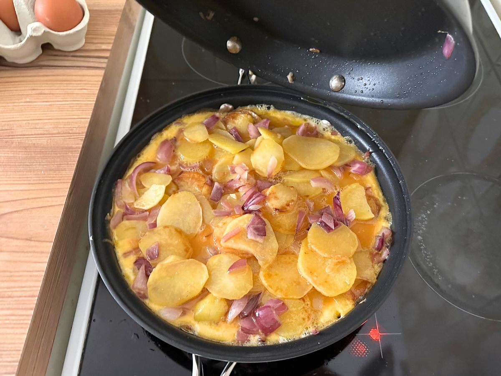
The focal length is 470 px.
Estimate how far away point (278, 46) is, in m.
0.385
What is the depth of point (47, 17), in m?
0.421
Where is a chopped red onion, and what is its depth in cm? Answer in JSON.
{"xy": [140, 283], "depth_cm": 36.1}
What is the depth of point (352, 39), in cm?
33.7
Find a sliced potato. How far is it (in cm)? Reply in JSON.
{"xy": [176, 281], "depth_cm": 35.7}
